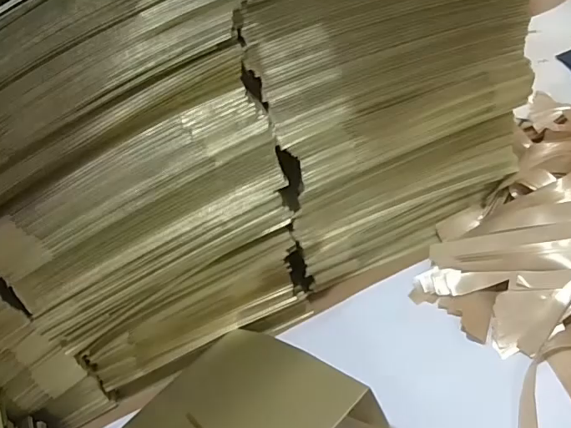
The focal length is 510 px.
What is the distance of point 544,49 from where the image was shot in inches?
41.97

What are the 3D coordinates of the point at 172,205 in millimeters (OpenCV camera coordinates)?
(-108, -10, 476)

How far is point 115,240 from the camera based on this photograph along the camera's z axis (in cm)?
47.7

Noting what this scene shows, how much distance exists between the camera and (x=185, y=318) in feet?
2.023

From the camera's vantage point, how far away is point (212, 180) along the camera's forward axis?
0.474 m

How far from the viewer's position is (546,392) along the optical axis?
45.4 cm

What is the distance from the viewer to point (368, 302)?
0.637 meters

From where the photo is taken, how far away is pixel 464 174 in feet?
2.076

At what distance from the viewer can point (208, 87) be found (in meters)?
0.459

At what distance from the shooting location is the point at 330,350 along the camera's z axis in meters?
0.590
